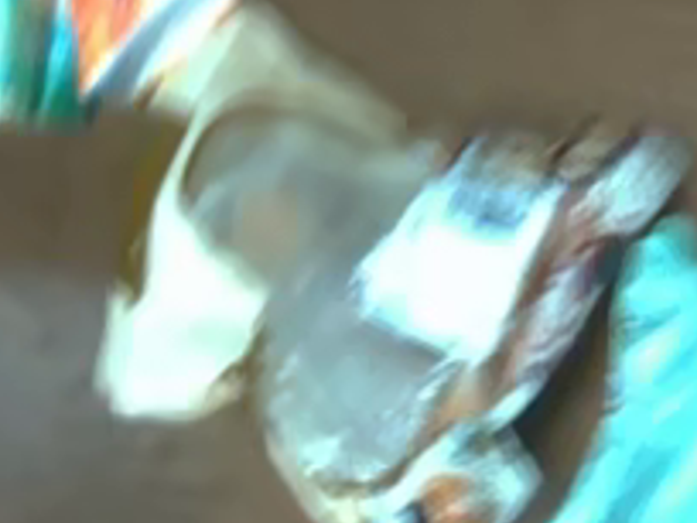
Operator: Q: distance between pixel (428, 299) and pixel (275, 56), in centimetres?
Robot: 13.9 centimetres.
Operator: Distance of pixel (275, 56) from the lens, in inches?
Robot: 16.7 inches.
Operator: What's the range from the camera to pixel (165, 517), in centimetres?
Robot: 46.6 centimetres.
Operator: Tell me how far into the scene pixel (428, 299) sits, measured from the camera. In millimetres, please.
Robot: 325 millimetres.
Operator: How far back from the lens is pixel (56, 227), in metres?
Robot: 0.522 metres.
